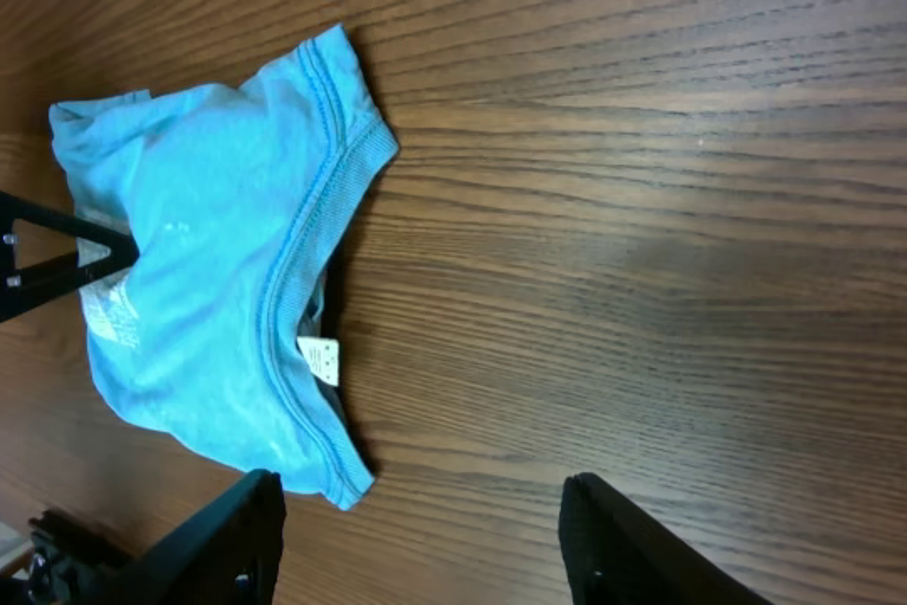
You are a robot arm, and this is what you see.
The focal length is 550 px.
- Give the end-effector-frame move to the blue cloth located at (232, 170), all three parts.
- 9.7cm left, 1.6cm up, 20.6cm forward
